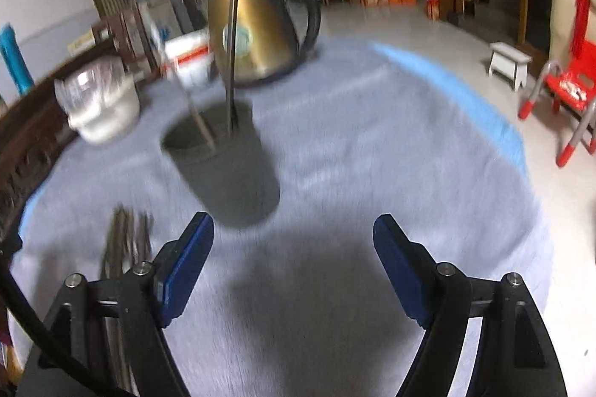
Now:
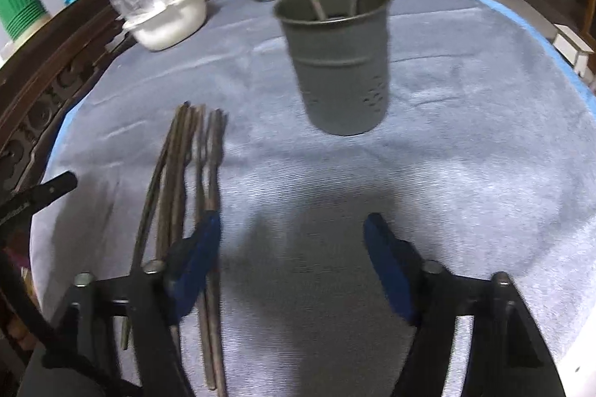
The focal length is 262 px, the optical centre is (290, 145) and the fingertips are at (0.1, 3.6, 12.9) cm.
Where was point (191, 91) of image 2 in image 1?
[126, 191]
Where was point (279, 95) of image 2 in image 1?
[192, 197]
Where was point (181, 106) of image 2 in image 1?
[116, 208]
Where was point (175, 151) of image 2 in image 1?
[114, 248]
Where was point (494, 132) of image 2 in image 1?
[383, 204]
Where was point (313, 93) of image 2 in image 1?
[205, 202]
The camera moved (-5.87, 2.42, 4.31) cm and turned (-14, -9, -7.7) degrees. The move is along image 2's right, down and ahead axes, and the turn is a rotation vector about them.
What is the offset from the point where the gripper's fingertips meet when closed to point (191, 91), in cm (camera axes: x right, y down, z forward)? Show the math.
Same point in image 1: (126, 191)
Lens distortion: too large to triangulate
Depth by eye ≈ 30.8 cm
Right of the camera ≈ -12.4 cm
Down from the camera ≈ -6.7 cm
Offset = (right, down, depth) - fingertips = (-12.4, -6.7, 30.8) - (0.1, 3.6, 12.9) = (-12.5, -10.3, 17.9) cm
Between the fingers? no
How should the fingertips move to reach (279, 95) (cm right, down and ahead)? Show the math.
Same point in image 1: (192, 197)
Lens distortion: too large to triangulate
Depth by eye ≈ 25.9 cm
Right of the camera = (x - centre x) · depth / focal length = (279 - 290) · 25.9 / 262 = -1.1 cm
Down from the camera = (y - centre y) · depth / focal length = (95 - 145) · 25.9 / 262 = -4.9 cm
Offset = (right, down, depth) - fingertips = (-1.1, -4.9, 25.9) - (0.1, 3.6, 12.9) = (-1.2, -8.5, 13.0) cm
Between the fingers? no
